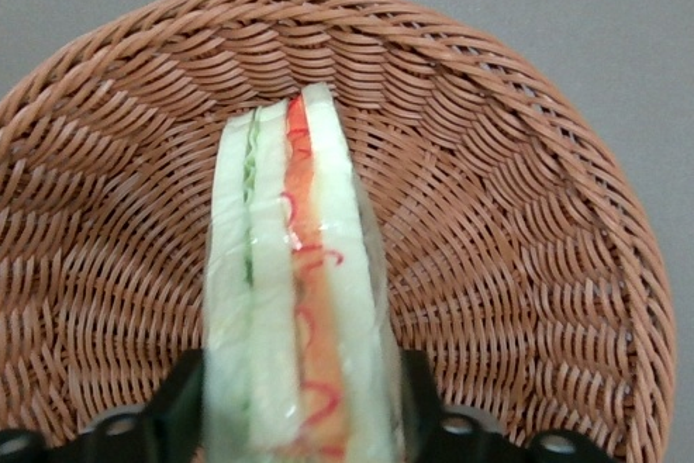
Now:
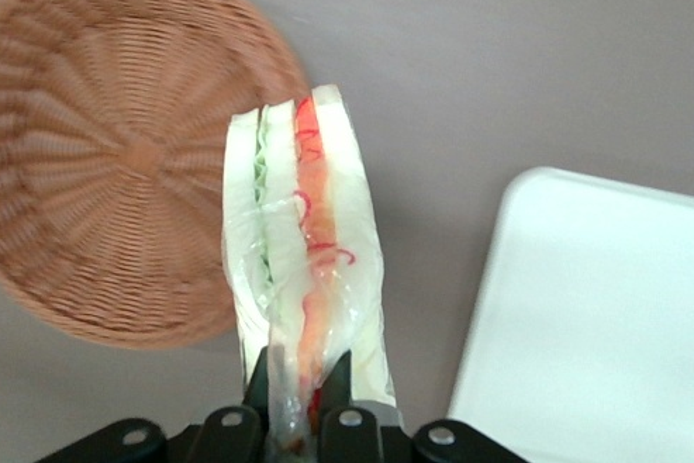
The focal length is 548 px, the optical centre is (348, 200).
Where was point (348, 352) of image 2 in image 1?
moved
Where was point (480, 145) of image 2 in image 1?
out of view
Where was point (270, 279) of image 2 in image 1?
moved
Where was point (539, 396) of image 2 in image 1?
out of view
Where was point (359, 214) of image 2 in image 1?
moved
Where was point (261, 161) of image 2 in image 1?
moved
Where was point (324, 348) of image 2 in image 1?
moved
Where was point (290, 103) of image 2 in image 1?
moved
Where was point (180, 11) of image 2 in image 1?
[442, 122]
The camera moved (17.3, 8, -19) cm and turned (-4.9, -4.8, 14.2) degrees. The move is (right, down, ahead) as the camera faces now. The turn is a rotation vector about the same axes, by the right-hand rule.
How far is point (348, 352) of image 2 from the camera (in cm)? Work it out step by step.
Match in image 1: it moved, so can't triangulate
Depth ≈ 15.2 cm
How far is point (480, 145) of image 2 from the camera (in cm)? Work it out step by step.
Match in image 1: out of view, so can't triangulate
Depth ≈ 44.0 cm
